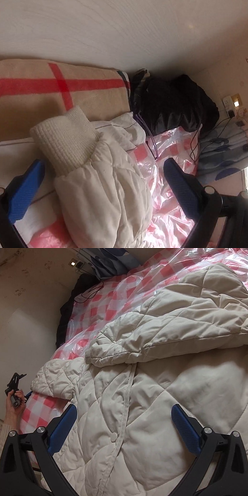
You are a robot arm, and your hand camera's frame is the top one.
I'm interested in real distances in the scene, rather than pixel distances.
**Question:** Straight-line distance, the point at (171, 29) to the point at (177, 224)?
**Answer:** 81.7 centimetres

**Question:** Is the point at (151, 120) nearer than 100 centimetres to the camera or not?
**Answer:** yes

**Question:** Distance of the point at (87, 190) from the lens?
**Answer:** 10.5 centimetres

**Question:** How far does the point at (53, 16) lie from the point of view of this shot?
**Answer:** 13.0 centimetres

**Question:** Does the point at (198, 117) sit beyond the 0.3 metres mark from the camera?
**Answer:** yes

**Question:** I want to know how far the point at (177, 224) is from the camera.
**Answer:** 59.3 centimetres

